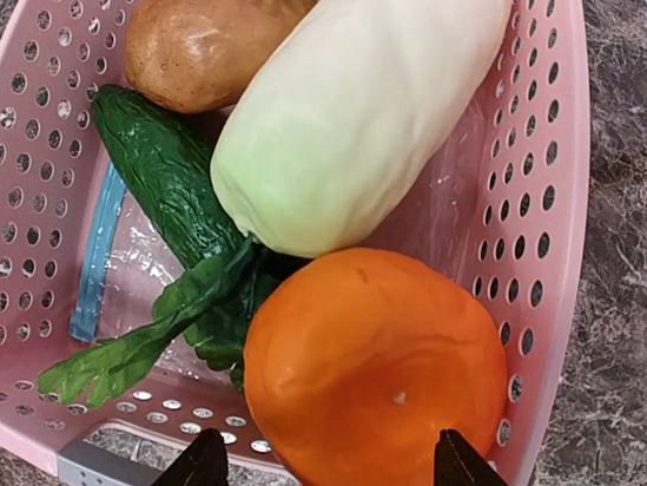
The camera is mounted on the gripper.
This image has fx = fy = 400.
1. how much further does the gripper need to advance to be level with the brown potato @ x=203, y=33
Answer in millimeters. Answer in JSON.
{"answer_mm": 93}
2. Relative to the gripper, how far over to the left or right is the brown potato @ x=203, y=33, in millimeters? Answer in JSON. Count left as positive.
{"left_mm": 49}
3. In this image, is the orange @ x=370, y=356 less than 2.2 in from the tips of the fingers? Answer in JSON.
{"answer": true}
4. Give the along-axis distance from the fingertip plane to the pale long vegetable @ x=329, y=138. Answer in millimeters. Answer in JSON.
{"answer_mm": 43}
